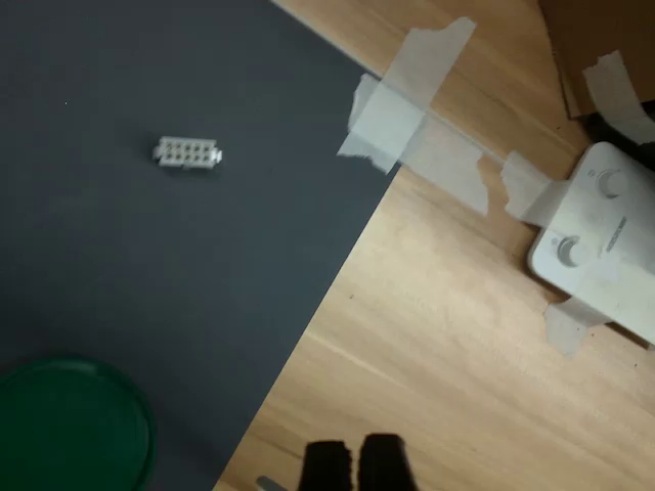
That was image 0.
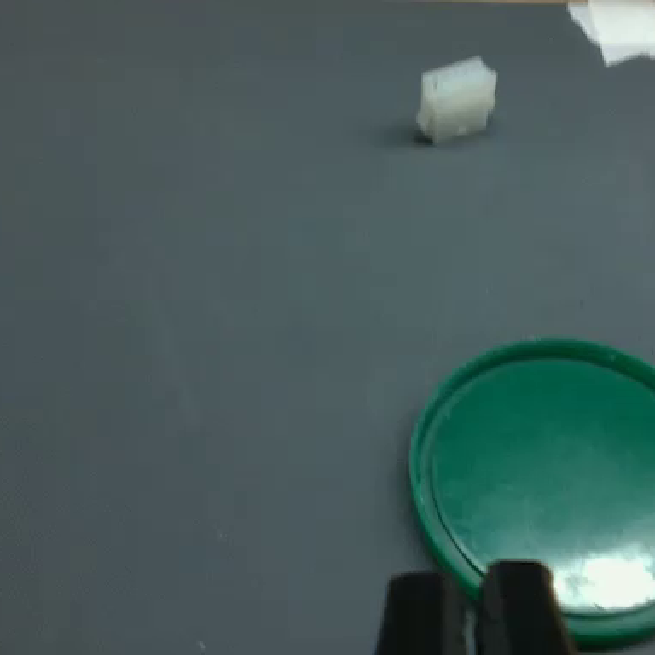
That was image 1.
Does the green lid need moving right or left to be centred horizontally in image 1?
left
